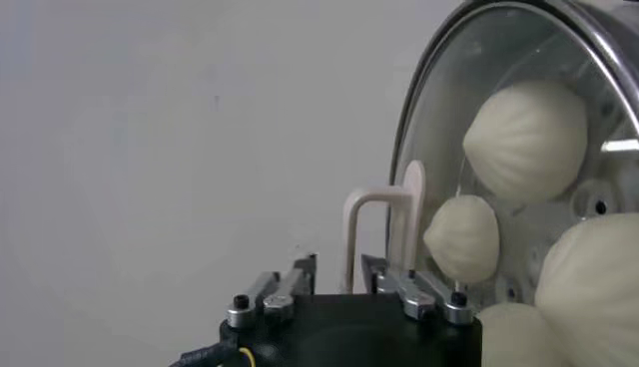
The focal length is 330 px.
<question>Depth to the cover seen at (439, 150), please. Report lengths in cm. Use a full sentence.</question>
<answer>The distance from the camera to the cover seen at (439, 150) is 30.6 centimetres.</answer>
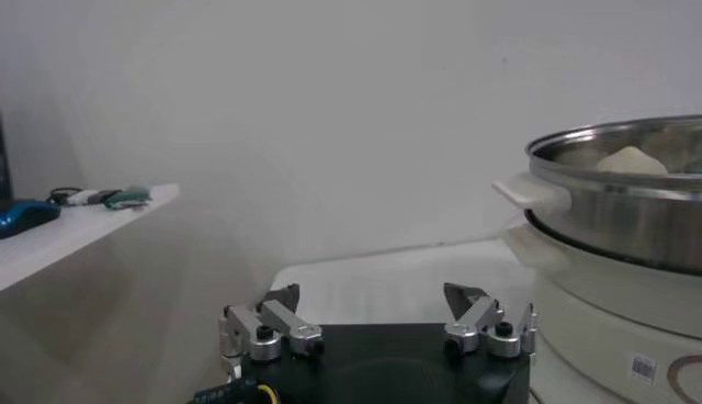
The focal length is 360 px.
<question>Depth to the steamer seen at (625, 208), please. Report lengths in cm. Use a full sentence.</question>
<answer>The distance from the camera to the steamer seen at (625, 208) is 27.2 centimetres.</answer>
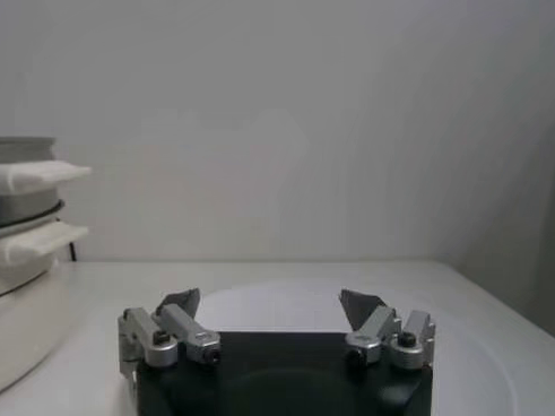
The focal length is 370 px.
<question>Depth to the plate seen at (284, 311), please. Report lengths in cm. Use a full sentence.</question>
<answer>The distance from the camera to the plate seen at (284, 311) is 45.2 centimetres.</answer>
